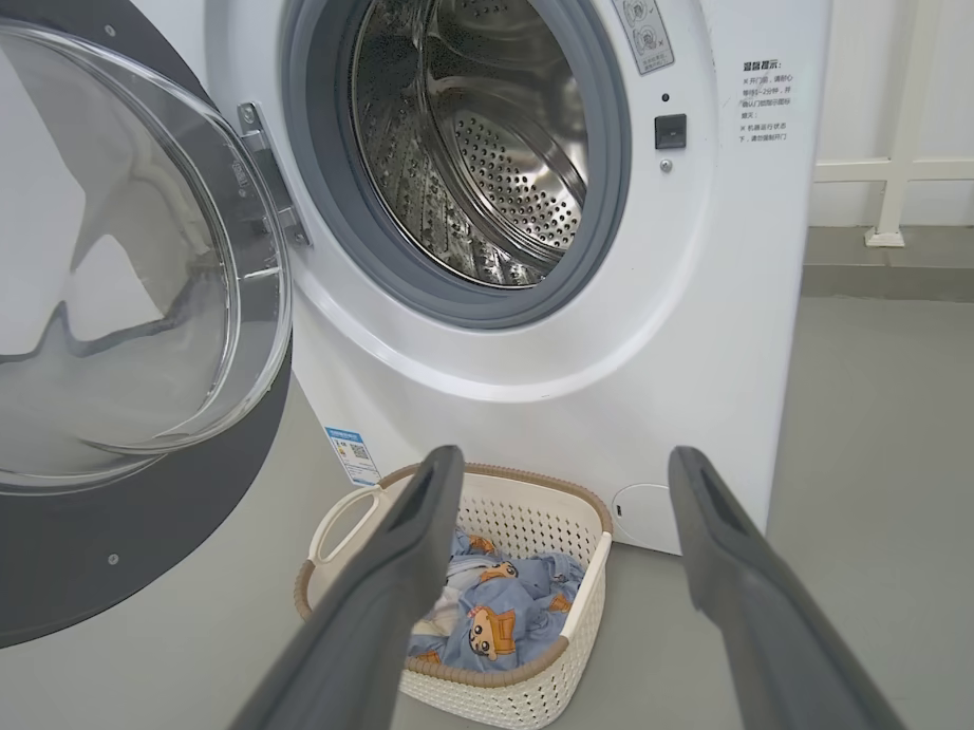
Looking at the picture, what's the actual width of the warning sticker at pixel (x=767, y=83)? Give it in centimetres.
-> 3.1 centimetres
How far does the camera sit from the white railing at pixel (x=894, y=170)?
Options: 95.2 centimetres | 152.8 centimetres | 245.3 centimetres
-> 95.2 centimetres
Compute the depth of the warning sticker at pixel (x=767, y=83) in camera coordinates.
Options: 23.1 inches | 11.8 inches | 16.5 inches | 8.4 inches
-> 11.8 inches
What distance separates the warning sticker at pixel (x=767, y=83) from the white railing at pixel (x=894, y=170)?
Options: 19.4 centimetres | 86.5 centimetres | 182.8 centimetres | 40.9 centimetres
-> 86.5 centimetres
